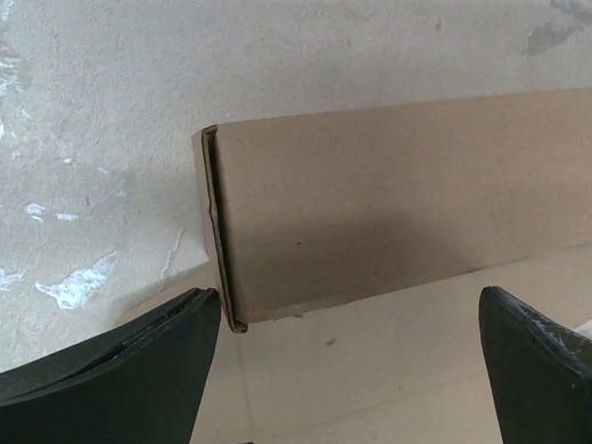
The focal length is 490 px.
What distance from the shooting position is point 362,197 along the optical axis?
0.131 metres

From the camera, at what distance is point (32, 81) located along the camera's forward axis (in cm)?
18.9

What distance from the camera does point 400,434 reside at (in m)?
0.252

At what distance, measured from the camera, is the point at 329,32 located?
0.210 metres

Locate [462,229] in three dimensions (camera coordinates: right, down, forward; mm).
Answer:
(48, 2, 135)

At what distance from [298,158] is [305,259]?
2.6 centimetres

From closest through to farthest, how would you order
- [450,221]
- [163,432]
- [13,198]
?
[163,432]
[450,221]
[13,198]

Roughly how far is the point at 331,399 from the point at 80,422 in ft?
0.564

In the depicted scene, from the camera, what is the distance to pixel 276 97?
0.689 ft

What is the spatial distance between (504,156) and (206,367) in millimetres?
104

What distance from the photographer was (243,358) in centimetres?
22.5

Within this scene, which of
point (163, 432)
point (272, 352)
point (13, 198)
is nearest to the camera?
point (163, 432)

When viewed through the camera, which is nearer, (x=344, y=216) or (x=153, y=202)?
(x=344, y=216)

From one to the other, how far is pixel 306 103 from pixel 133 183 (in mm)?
77

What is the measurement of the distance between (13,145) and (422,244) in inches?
5.96

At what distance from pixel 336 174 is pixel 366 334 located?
12.9 cm

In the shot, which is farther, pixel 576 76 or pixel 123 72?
pixel 576 76

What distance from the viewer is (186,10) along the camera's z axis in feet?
0.643

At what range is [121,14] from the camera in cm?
19.1

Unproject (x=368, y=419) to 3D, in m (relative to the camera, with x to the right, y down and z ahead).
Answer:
(0.037, 0.100, 0.245)

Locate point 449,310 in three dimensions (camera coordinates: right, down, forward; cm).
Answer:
(8.0, 4.6, 24.7)

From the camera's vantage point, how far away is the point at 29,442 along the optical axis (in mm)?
72
